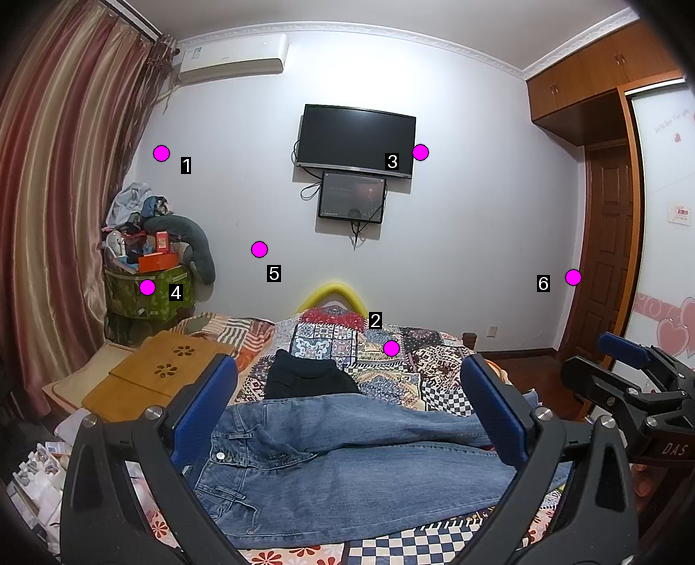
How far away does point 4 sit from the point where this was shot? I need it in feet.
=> The z-distance from the camera to point 4 is 4.0 feet.
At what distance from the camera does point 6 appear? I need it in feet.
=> Point 6 is at a depth of 5.9 feet.
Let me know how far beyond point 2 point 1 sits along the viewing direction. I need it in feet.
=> From the camera, point 1 is more distant than point 2 by 1.8 feet.
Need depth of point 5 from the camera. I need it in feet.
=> Looking through the camera, point 5 is about 5.5 feet away.
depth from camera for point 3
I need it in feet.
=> Point 3 has a depth from the camera of 5.2 feet.
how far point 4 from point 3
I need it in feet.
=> As the crow flies, point 4 to point 3 is 6.2 feet.
